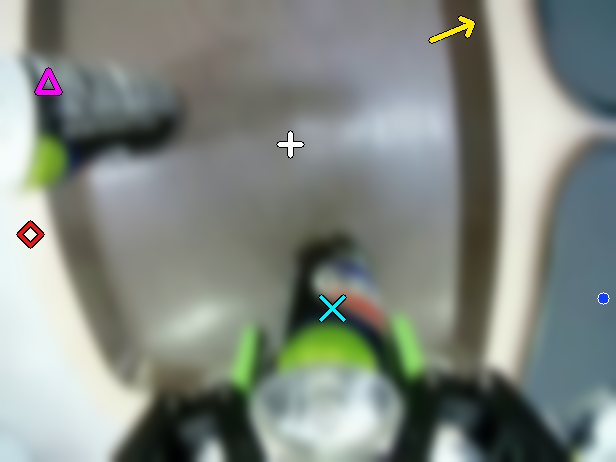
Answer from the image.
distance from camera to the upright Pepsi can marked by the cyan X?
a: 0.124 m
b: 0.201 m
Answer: a
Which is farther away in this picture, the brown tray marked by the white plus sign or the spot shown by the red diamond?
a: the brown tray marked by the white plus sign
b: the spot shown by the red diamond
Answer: b
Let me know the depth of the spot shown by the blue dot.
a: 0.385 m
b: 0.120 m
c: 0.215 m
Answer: c
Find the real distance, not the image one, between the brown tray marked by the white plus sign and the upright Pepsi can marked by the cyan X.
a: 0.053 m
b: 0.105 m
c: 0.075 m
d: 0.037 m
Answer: b
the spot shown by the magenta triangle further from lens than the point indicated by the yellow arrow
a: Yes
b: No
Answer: b
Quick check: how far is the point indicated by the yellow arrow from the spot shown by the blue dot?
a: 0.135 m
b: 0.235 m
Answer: b
